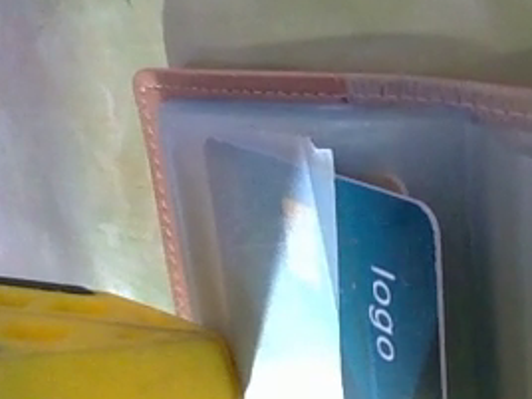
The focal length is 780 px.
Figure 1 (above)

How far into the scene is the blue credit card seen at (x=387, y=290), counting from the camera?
Approx. 89 mm.
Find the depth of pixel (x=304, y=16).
Approx. 113 mm.
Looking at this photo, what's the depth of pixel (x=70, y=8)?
Approx. 182 mm.
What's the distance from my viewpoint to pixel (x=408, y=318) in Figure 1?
Approx. 87 mm.
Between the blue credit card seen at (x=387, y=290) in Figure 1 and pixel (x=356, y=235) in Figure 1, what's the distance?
Approx. 8 mm.
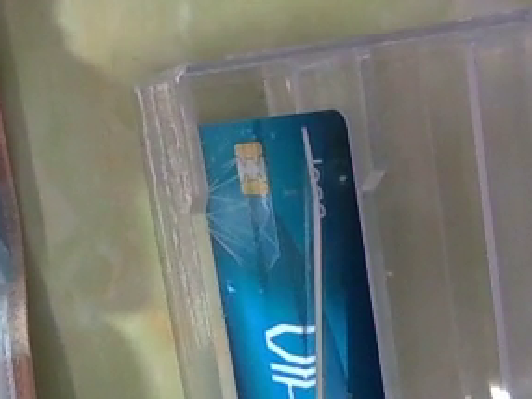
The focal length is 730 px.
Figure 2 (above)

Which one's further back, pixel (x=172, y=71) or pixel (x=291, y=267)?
Pixel (x=172, y=71).
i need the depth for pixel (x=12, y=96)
Approx. 179 mm.
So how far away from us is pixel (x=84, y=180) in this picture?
Approx. 181 mm.
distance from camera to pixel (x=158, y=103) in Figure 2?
Approx. 177 mm.
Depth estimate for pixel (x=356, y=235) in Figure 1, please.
Approx. 93 mm.
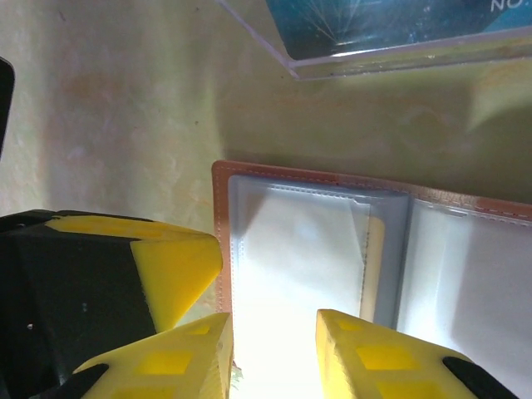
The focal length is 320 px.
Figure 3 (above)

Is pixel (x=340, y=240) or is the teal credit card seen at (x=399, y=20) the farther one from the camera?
Pixel (x=340, y=240).
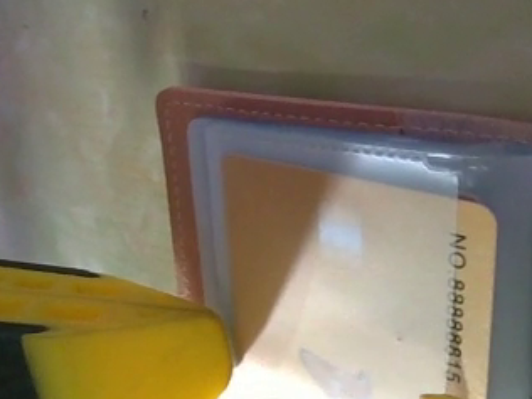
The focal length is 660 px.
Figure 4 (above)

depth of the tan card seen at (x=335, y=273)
Approx. 111 mm.
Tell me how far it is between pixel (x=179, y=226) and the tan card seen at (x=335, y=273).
Approx. 50 mm.
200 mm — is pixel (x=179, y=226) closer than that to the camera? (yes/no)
Yes.
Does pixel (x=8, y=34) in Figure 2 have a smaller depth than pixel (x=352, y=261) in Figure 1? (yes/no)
No.
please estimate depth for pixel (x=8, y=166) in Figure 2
Approx. 181 mm.
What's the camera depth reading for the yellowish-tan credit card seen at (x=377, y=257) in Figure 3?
Approx. 100 mm.
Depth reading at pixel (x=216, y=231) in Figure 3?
Approx. 158 mm.
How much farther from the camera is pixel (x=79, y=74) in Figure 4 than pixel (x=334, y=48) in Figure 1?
59 mm.
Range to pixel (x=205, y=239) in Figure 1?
Approx. 137 mm.
